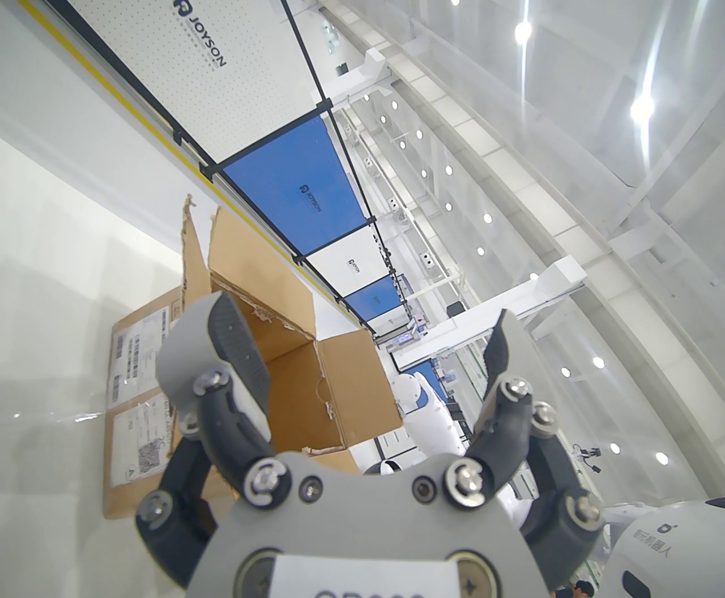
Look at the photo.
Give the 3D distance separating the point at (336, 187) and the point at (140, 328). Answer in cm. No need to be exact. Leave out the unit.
266
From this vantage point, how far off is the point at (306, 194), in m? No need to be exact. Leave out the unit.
2.67
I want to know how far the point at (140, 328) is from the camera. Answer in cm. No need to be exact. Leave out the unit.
32
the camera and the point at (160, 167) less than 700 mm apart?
No.
